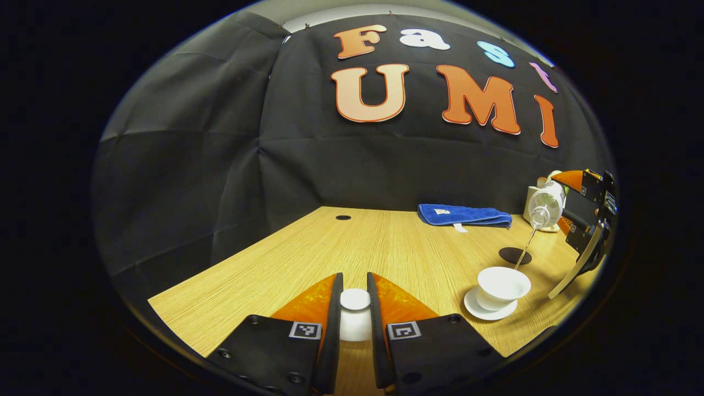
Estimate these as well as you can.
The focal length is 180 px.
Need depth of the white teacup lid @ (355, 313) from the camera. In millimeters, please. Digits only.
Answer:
91
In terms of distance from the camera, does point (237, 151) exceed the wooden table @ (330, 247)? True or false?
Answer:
true
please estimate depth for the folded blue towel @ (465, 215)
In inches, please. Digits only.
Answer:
21
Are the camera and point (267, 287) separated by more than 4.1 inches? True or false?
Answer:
true
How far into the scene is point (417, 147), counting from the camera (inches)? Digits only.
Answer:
24
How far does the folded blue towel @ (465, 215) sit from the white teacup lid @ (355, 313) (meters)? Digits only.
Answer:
0.61
